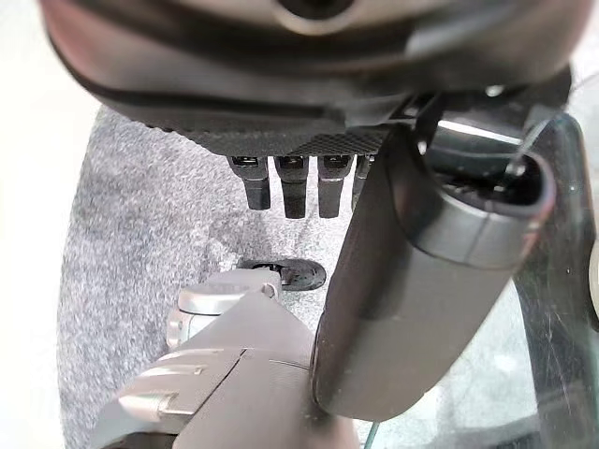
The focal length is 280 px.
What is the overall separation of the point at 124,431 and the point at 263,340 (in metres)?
0.077

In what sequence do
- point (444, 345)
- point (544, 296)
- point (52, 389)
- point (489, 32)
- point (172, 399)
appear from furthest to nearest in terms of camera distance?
1. point (52, 389)
2. point (544, 296)
3. point (172, 399)
4. point (444, 345)
5. point (489, 32)

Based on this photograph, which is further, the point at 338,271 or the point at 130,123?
the point at 130,123

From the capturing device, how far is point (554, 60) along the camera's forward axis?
44 mm

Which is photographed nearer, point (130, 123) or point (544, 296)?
point (544, 296)

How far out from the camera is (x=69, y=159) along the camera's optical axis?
0.570 metres

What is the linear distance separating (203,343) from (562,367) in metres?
0.389

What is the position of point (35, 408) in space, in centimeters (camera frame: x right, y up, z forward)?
(-53.7, -33.4, 53.6)

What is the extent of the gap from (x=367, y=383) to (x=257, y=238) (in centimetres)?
53.3

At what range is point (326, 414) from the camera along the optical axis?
128 mm

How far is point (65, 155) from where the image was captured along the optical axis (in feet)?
1.870

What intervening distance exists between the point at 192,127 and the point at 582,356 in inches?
16.97

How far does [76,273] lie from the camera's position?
1.827ft

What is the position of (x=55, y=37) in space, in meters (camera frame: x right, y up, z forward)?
(-0.041, 0.032, 0.044)

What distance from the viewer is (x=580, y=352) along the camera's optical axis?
0.305m

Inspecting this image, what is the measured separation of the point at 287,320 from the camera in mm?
212

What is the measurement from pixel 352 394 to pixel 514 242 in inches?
2.34

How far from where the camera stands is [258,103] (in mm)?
52

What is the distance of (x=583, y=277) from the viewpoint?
29.6 centimetres

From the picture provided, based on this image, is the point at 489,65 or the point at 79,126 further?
the point at 79,126

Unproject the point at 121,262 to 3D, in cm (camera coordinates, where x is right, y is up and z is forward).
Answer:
(-38.2, -5.3, 56.7)

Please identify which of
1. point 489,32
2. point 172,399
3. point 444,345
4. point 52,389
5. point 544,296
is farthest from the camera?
point 52,389

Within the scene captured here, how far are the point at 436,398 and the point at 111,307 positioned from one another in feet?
2.279
